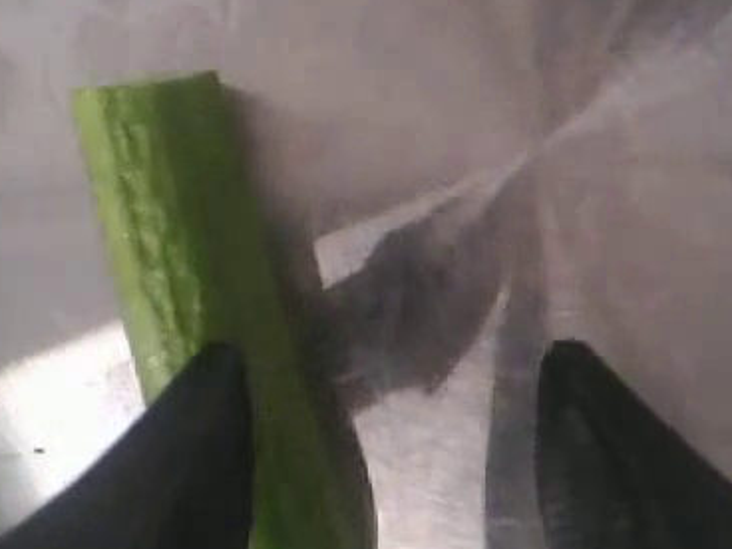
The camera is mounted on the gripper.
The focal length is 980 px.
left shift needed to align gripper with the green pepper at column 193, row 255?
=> Yes.
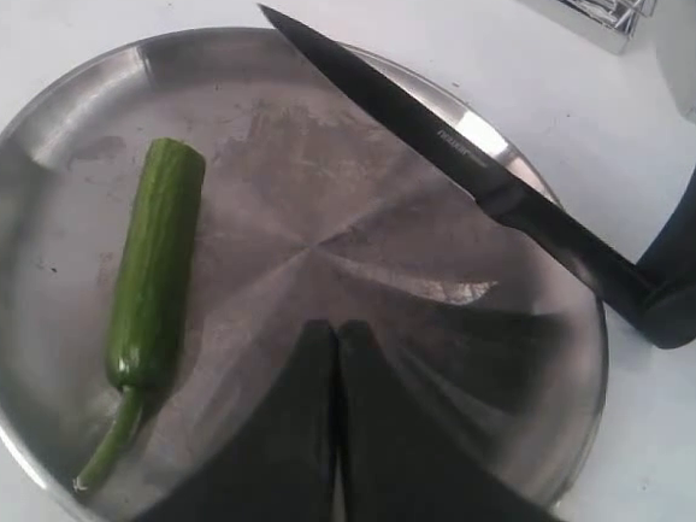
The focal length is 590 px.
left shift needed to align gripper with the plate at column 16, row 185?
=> Yes.
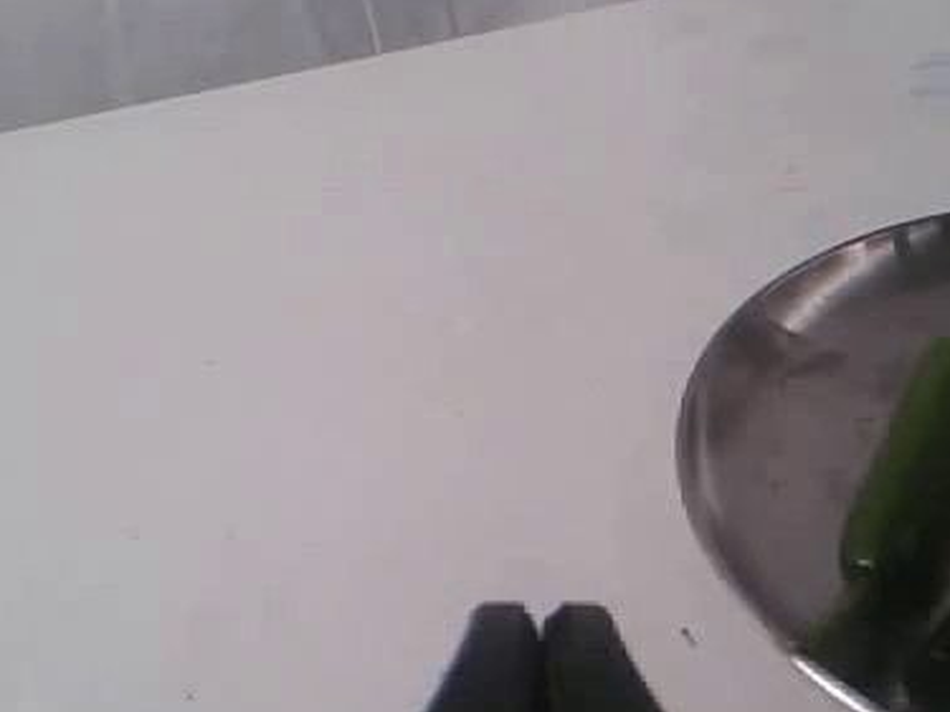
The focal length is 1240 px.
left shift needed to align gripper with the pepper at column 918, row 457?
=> No.
